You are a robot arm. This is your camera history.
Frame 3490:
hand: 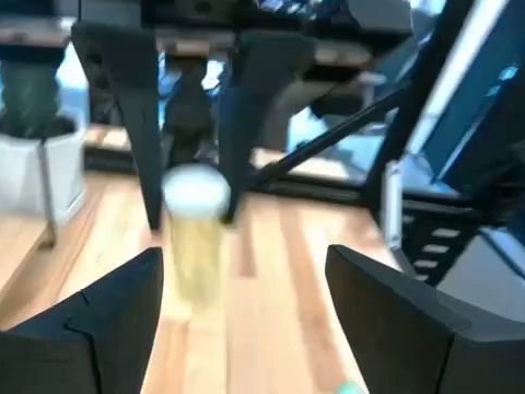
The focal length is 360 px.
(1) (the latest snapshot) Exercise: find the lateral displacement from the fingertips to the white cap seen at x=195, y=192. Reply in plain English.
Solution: 1.7 centimeters left, approximately.
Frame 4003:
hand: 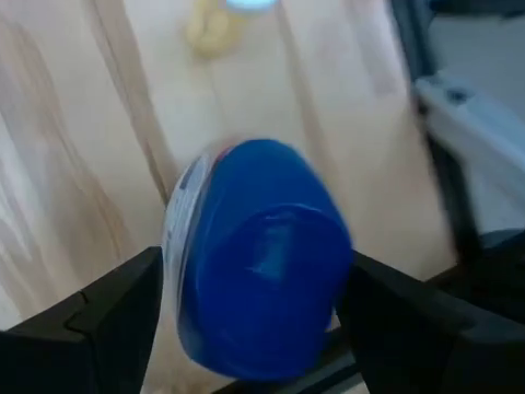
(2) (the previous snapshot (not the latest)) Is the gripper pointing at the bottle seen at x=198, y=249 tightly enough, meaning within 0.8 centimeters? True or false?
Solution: false
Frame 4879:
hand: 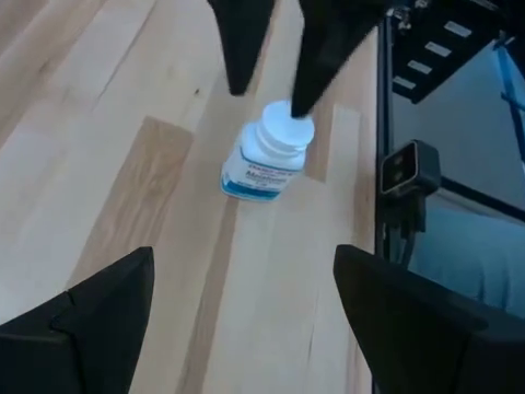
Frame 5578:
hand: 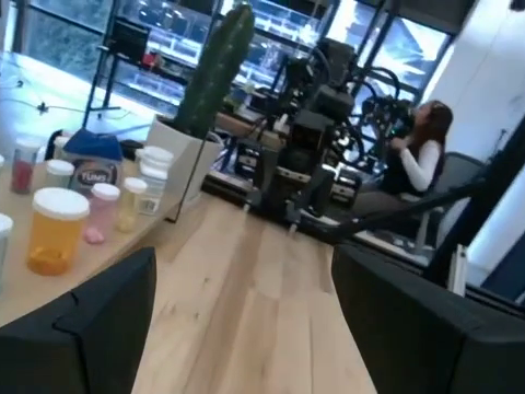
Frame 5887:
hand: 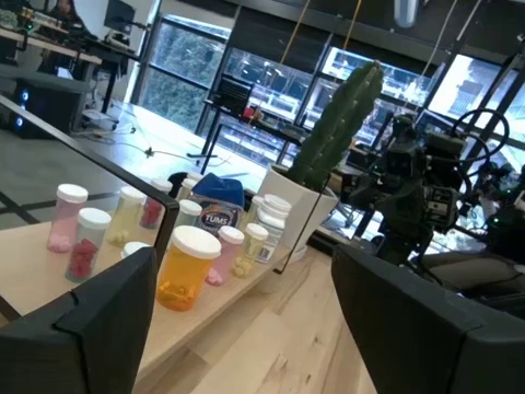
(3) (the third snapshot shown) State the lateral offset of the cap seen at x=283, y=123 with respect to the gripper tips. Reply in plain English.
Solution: Just about 3.8 centimeters right.
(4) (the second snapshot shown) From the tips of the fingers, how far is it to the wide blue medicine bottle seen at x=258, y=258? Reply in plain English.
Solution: About 2.9 centimeters.
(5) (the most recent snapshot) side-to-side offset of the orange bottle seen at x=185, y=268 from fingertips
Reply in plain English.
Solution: Maybe 3.4 centimeters left.
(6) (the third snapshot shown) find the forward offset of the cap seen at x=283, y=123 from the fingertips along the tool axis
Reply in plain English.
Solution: Something like 14.7 centimeters.
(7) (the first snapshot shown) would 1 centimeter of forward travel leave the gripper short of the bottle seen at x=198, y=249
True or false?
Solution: true
